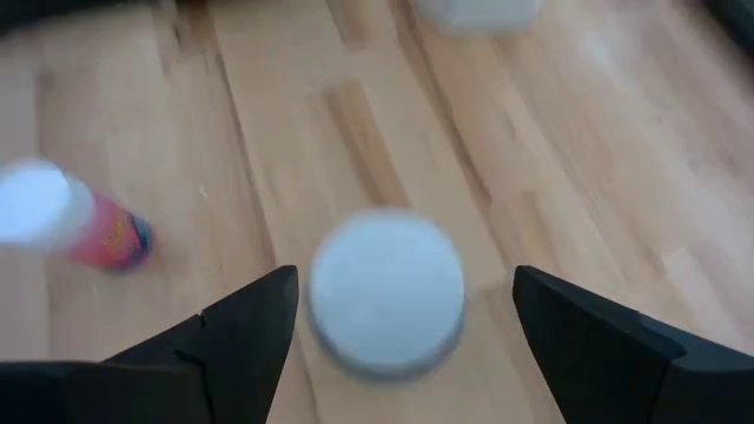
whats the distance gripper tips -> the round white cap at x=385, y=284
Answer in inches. That's about 0.3 in.
